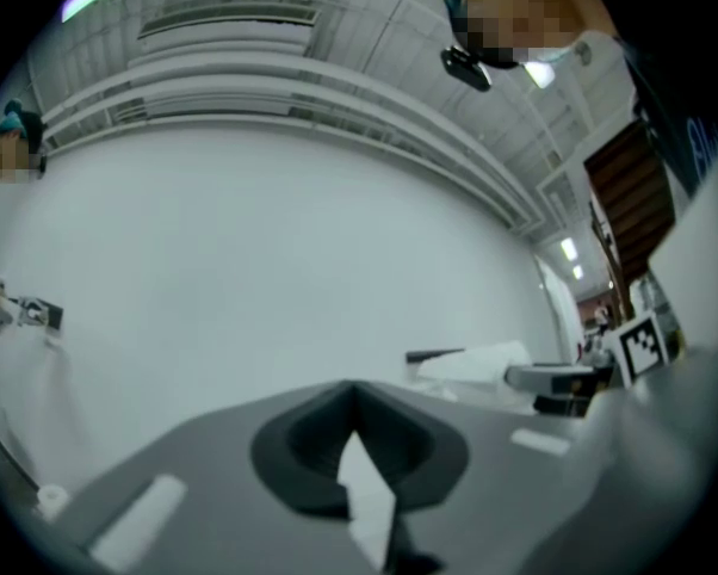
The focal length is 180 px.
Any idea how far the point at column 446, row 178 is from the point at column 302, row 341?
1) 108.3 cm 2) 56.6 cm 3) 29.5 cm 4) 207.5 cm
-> 4)
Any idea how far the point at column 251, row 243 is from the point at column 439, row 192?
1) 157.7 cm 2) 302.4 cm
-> 1)
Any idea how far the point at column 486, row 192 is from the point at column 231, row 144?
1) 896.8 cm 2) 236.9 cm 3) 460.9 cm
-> 2)
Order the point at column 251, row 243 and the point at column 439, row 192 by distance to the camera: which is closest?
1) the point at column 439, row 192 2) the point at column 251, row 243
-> 2)
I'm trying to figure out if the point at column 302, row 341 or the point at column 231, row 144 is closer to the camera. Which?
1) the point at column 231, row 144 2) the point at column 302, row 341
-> 2)
